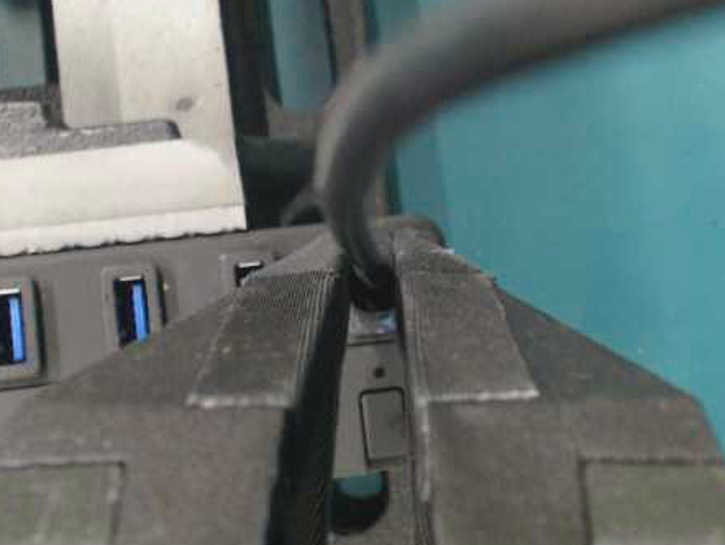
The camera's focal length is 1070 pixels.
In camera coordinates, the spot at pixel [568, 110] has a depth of 25.5 cm.
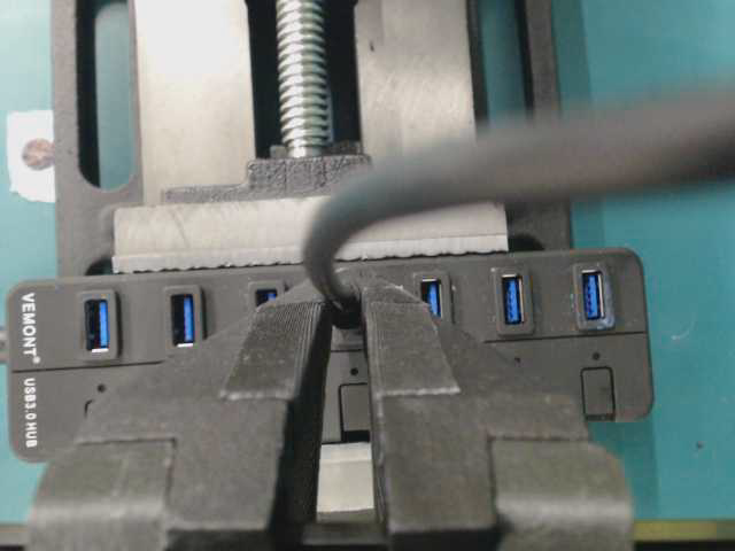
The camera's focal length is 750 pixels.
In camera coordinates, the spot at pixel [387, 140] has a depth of 21.9 cm.
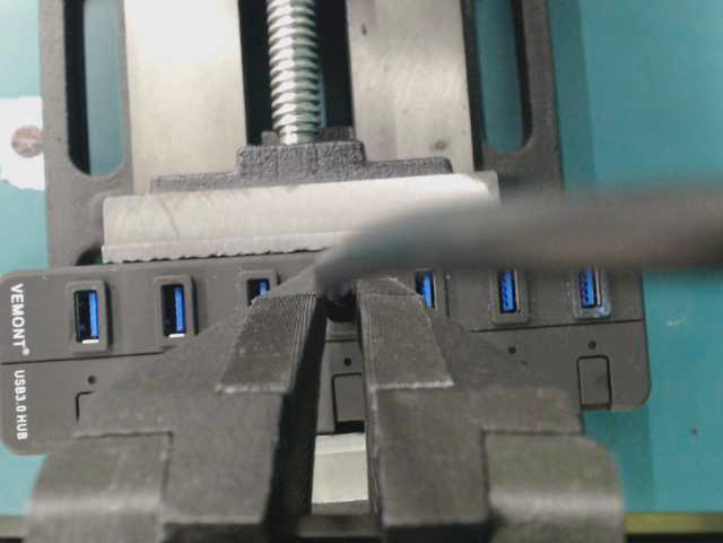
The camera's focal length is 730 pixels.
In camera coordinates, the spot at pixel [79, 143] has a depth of 23.4 cm.
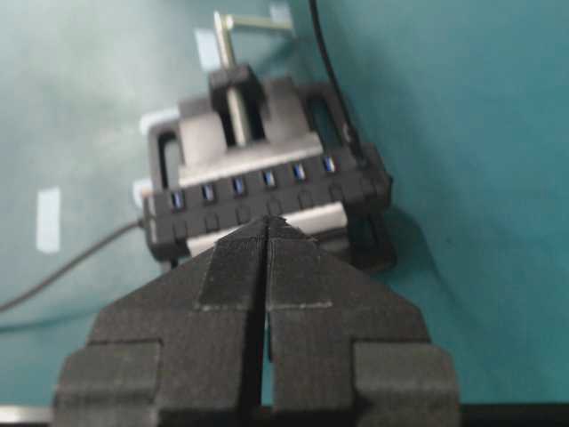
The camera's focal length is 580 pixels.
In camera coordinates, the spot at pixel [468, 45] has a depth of 51.3 cm.
